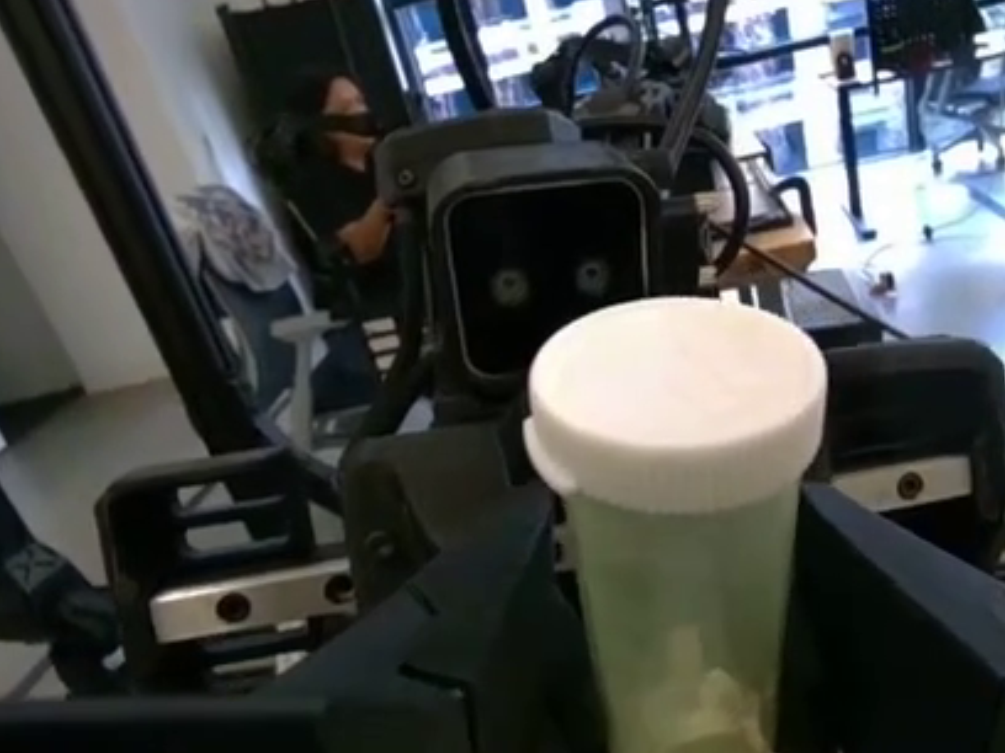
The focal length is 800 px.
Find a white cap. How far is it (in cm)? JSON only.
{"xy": [678, 382], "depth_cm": 7.4}
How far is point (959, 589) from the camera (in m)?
0.075
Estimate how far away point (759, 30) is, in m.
4.238
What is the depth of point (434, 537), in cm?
13.5
